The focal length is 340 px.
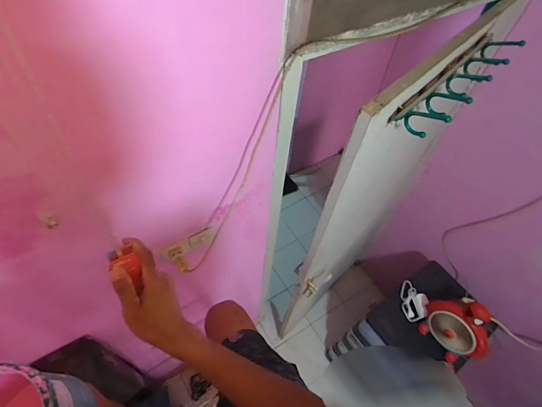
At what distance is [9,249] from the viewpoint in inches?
27.57

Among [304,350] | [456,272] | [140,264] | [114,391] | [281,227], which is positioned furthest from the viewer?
[281,227]

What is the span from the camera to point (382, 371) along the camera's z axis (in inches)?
64.88

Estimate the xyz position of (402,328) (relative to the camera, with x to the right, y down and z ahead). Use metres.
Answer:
(0.594, 0.560, 1.546)

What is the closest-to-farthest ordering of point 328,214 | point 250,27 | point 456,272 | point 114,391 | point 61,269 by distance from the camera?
point 250,27 → point 61,269 → point 328,214 → point 114,391 → point 456,272

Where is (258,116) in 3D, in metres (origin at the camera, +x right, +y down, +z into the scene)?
(-0.028, -0.203, 0.799)

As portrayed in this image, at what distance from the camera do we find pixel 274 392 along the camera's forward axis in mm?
406

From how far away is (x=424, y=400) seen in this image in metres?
1.530

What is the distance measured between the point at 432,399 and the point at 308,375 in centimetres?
98.4

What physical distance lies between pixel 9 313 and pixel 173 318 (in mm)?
710

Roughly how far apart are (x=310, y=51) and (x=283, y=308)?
204.4 centimetres

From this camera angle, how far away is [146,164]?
0.794m

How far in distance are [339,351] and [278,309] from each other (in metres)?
0.542

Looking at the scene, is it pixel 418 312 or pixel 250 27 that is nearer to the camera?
pixel 250 27

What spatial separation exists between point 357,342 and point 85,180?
156.5 centimetres

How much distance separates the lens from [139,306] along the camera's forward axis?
40.2 centimetres

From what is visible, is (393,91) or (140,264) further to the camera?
(393,91)

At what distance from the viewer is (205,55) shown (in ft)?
2.220

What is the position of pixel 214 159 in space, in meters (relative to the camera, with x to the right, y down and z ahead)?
(-0.142, -0.110, 0.858)

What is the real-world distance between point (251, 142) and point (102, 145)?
33.3 cm

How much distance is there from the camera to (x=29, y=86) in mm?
520

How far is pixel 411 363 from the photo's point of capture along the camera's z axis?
1537mm
